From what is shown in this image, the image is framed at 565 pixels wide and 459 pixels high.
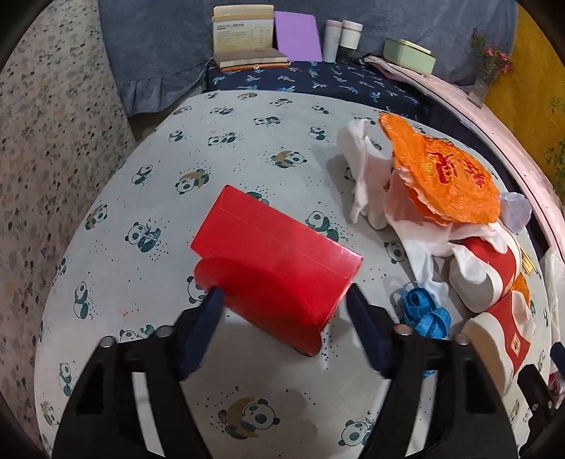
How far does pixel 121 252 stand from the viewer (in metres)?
0.146

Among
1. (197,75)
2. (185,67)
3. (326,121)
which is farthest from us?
(197,75)

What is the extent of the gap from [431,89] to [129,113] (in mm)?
983

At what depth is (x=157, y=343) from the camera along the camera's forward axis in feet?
0.202

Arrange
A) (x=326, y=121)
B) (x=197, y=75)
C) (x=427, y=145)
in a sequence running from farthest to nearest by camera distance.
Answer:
1. (x=197, y=75)
2. (x=326, y=121)
3. (x=427, y=145)

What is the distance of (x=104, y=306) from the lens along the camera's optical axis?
0.388ft

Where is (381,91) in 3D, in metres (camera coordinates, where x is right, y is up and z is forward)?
(0.293, 0.408, 0.503)

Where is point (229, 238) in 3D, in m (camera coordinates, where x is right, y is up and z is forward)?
(-0.030, -0.005, 0.116)

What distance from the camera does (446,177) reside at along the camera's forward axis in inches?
5.09

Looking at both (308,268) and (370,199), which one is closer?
(308,268)

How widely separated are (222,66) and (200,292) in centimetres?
60.8

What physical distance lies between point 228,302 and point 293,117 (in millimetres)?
258

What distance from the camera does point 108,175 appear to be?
1.353 feet

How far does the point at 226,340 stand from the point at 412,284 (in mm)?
144

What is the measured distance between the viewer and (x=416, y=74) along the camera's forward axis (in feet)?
1.694

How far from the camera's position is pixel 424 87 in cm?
48.2

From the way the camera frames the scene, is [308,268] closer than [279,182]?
Yes

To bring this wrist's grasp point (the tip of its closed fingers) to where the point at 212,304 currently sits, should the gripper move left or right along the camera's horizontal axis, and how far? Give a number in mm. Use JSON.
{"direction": "left", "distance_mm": 33}

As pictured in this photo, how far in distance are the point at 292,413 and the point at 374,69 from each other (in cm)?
103.7

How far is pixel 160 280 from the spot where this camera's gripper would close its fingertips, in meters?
0.090

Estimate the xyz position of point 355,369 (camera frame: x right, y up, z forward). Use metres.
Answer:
(0.046, -0.091, 0.113)

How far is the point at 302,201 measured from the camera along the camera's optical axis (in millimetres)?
187

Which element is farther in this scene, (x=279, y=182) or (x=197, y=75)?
(x=197, y=75)

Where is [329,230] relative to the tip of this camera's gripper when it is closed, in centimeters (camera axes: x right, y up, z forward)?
(3.7, 3.4, 4.1)

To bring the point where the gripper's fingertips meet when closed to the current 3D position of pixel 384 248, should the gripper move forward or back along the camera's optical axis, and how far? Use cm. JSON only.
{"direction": "forward", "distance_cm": 3.4}

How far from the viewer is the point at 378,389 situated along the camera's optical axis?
0.104 meters

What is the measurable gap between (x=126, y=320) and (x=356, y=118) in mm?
376
